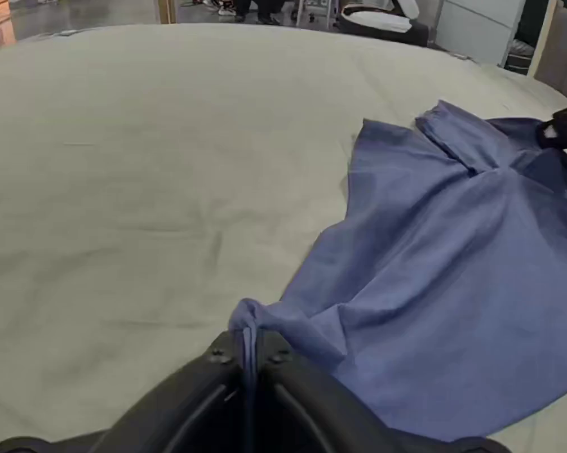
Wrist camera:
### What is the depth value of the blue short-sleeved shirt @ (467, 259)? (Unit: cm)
Estimated at 23.0 centimeters.

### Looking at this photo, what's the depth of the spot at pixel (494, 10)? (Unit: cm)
The depth is 199.1 centimeters.

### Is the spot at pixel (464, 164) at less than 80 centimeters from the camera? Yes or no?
yes

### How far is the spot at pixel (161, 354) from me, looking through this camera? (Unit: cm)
17.8 centimeters from the camera.

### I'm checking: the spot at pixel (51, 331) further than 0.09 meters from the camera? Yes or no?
yes

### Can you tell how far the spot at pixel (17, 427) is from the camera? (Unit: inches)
Estimated at 4.7 inches.

